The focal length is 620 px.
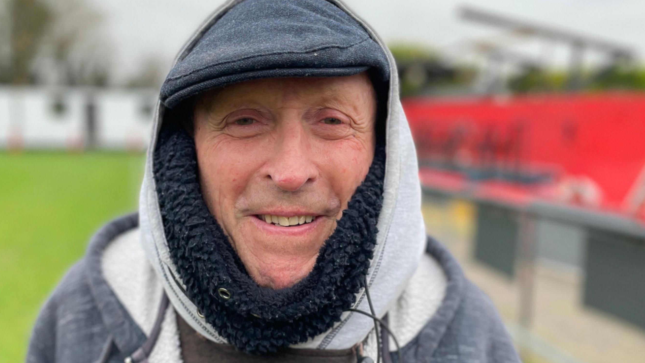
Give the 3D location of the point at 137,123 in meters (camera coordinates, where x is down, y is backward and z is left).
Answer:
(-3.05, -31.95, 9.71)

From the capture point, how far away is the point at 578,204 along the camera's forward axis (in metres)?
7.25

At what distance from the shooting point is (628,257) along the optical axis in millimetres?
3823

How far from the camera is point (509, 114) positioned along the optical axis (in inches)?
436

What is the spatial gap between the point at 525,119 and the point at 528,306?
6368 millimetres

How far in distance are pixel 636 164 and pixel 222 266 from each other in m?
8.37

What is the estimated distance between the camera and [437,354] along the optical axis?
1288 mm

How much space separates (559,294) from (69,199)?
36.2 feet

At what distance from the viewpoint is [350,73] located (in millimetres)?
1085

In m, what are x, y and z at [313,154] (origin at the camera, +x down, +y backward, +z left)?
(-0.05, -1.14, 0.02)

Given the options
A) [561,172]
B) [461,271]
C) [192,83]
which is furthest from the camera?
[561,172]

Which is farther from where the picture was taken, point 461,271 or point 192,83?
point 461,271

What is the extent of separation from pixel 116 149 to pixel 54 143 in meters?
3.04

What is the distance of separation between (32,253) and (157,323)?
739 cm

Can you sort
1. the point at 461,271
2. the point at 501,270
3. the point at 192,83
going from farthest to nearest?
the point at 501,270, the point at 461,271, the point at 192,83

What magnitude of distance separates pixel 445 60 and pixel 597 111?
27.0 ft

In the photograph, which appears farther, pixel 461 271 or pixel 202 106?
pixel 461 271

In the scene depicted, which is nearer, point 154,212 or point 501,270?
point 154,212

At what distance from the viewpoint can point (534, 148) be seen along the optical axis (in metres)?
10.3

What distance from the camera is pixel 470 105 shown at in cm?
1262

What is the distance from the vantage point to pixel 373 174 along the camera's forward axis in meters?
1.19

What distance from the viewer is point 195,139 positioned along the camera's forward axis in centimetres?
121

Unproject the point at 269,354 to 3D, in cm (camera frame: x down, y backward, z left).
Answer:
(34, -121, 11)
